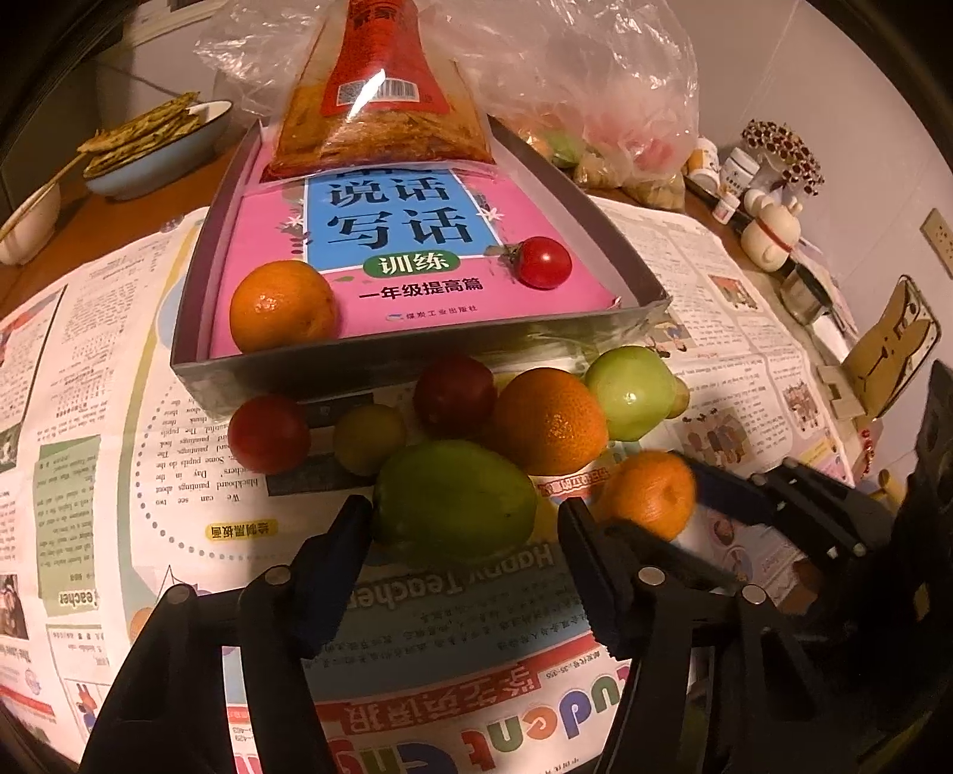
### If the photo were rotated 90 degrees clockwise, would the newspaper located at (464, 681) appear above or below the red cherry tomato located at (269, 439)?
Below.

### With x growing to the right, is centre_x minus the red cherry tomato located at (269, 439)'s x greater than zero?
Yes.

